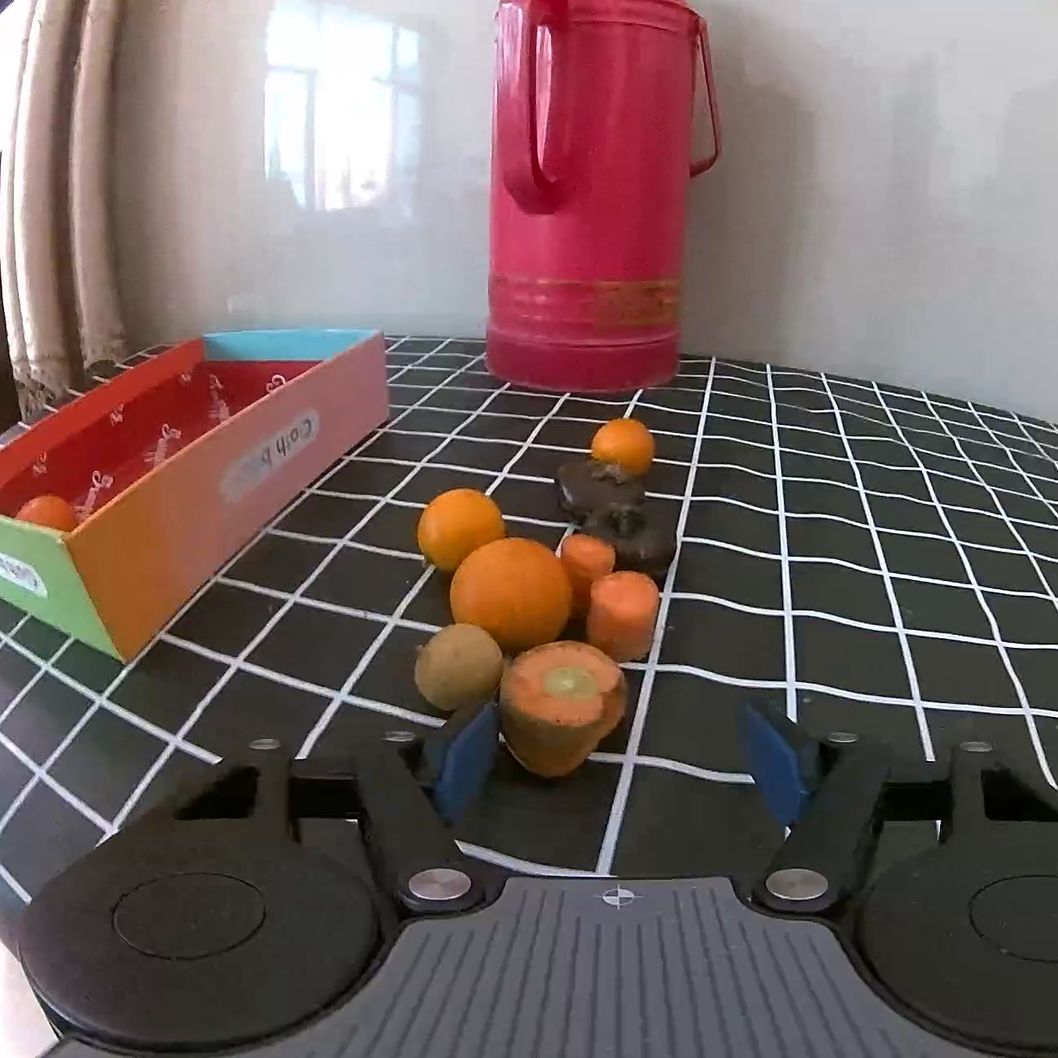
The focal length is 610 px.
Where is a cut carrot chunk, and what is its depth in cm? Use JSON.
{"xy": [563, 705], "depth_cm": 15.5}
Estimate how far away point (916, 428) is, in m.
0.406
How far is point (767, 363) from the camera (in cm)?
51.8
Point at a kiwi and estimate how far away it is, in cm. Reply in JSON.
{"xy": [459, 666], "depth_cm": 16.7}
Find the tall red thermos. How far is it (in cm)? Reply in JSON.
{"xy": [596, 204], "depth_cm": 34.5}
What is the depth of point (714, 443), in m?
0.352
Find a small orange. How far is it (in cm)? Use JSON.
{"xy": [624, 446], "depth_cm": 28.8}
